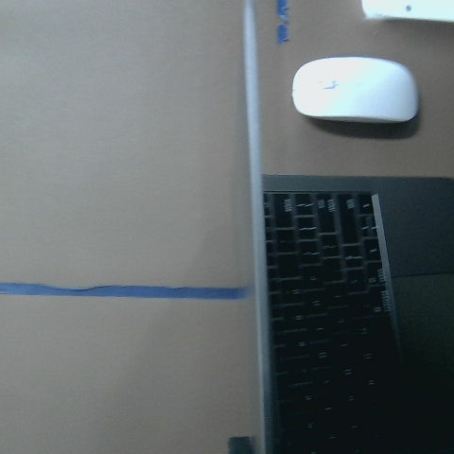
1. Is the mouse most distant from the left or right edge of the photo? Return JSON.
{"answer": "left"}
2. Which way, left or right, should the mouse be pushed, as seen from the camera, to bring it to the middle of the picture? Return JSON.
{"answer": "left"}
